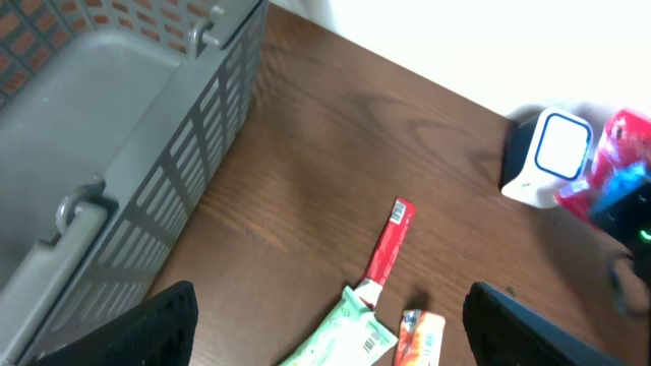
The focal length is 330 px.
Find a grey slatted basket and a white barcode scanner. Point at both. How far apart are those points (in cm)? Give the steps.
Grey slatted basket: at (127, 71), depth ≈ 42.4 cm
White barcode scanner: at (547, 143), depth ≈ 45.6 cm
Gap across the image ≈ 57.2 cm
Depth gap = 45.6 - 42.4 = 3.2 cm
Total distance = sqrt(gap across the image^2 + depth gap^2) = sqrt(57.2^2 + 3.2^2) = 57.3 cm
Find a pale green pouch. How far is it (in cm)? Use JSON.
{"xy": [351, 340], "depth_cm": 36.8}
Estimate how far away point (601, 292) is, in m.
0.482
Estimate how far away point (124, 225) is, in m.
0.184
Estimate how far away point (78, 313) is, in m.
0.183
